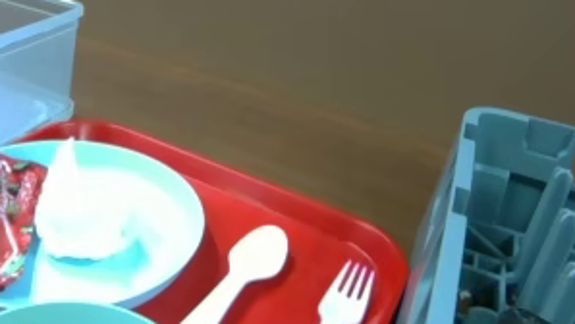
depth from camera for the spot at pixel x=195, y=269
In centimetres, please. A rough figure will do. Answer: 40 centimetres.
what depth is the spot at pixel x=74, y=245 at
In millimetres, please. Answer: The depth is 369 millimetres.
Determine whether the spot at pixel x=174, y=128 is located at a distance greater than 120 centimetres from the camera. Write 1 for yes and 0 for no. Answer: 0
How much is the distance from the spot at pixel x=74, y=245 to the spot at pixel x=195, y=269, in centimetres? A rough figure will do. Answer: Somewhere around 8 centimetres.
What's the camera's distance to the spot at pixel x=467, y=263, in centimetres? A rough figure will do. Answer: Its depth is about 45 centimetres.
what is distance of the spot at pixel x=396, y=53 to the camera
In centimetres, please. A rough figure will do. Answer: About 62 centimetres from the camera.
